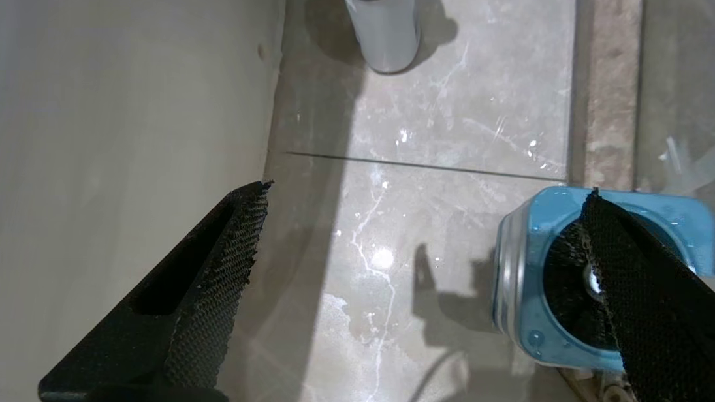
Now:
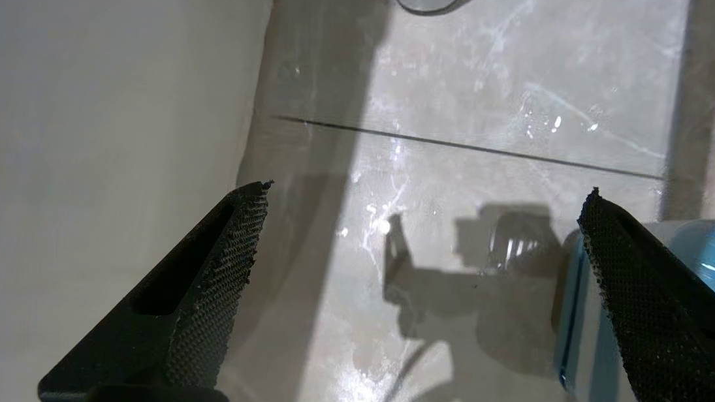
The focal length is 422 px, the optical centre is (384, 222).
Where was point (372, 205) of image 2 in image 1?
[358, 212]
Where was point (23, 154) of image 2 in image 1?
[148, 177]
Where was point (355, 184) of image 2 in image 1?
[345, 198]
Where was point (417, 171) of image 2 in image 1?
[390, 185]
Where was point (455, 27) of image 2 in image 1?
[411, 82]
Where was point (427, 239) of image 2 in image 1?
[399, 235]
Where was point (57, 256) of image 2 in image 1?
[159, 240]
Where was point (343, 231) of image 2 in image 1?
[337, 233]
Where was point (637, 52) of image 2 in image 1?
[540, 93]
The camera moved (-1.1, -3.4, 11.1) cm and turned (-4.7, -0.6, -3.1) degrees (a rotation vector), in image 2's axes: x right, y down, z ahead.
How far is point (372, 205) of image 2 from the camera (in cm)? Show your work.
Match in image 1: (358, 212)
Lens distortion: small
Without the rotation = (358, 212) rotated by (4.7, 0.6, 3.1) degrees = (364, 176)
Shift in y = 176 - 205 = -29 px
Pixels from centre = 176 - 222 = -46 px
Depth = (focal length * move down - pixels from centre * move ahead) / shift = (422 * (-3.4) - (-46) * 11.1) / (-29) = (-1434.8 - (-510.6)) / (-29) = -924.2 / (-29) = 31.9 cm
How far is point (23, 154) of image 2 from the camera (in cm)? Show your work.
Match in image 1: (148, 177)
Lens distortion: small
Without the rotation = (148, 177) rotated by (4.7, 0.6, 3.1) degrees = (154, 129)
Shift in x = 154 - 23 = 131 px
Pixels from centre = 154 - 384 = -230 px
Depth = (focal length * move right - pixels from centre * move ahead) / shift = (422 * (-1.1) - (-230) * 11.1) / 131 = (-464.2 - (-2553)) / 131 = 2088.8 / 131 = 15.9 cm
